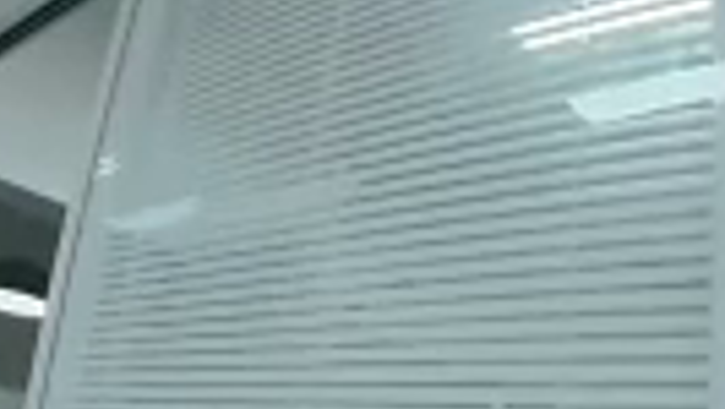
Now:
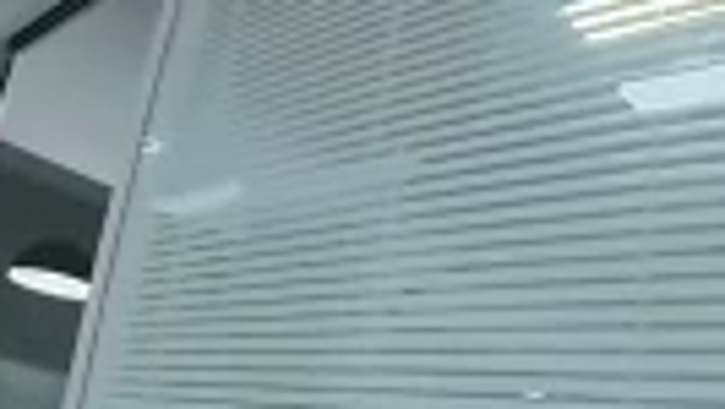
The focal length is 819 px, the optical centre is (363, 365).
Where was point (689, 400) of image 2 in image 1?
[618, 405]
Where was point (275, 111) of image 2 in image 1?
[224, 133]
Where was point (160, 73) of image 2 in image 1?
[113, 94]
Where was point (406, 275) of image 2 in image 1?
[351, 291]
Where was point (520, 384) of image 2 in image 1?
[460, 394]
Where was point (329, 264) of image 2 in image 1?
[278, 282]
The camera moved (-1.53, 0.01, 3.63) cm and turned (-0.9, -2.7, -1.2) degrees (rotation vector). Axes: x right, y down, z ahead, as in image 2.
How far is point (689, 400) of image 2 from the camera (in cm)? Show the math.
Same point in image 1: (618, 405)
Lens distortion: too large to triangulate
Depth by eye: about 67.4 cm
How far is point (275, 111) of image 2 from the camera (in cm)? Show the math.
Same point in image 1: (224, 133)
Lens distortion: small
Without the rotation = (224, 133) rotated by (0.9, 2.7, 1.2) degrees = (268, 118)
Disparity in x = 268 - 275 = -7 px, too small to triangulate
Depth by eye: about 118.8 cm
